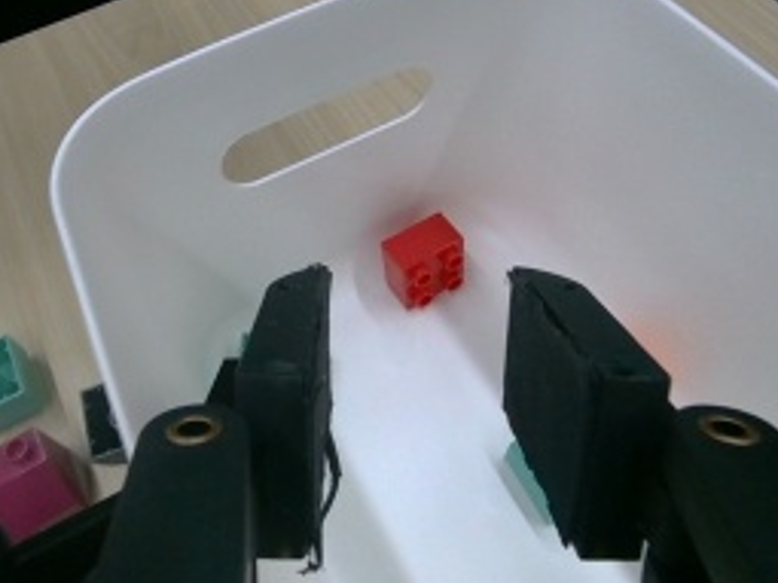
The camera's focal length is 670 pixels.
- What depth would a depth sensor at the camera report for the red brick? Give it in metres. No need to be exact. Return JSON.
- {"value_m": 0.28}
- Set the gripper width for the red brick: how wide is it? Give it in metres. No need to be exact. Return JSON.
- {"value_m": 0.04}
